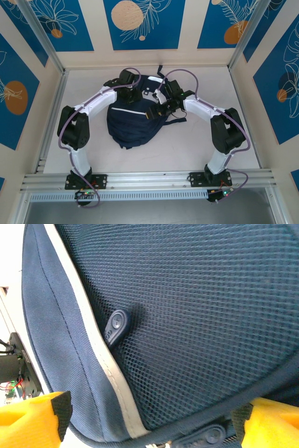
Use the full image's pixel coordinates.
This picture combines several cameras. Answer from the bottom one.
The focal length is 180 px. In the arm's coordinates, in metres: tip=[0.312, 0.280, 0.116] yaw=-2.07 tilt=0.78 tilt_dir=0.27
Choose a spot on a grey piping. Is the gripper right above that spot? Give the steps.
Grey piping: at (107, 364)
Going straight down, the gripper lands at: (151, 401)
Offset right in the image ≈ -0.023 m
Offset up in the image ≈ 0.018 m
Image right, in the arm's axes = (cos(yaw), sin(yaw)) = (cos(-2.07), sin(-2.07)) = (-0.479, -0.878)
Image up, in the arm's axes = (-sin(yaw), cos(yaw)) = (0.878, -0.479)
Move = offset right * image right + offset up * image up = -0.023 * (-0.479, -0.878) + 0.018 * (0.878, -0.479) = (0.027, 0.012) m
Target = tip + move = (0.312, 0.280) + (0.027, 0.012) = (0.339, 0.292) m
Distance to move = sqrt(0.027^2 + 0.012^2) = 0.030 m
Lined up (within 0.02 m)? 0.030 >= 0.02, so no
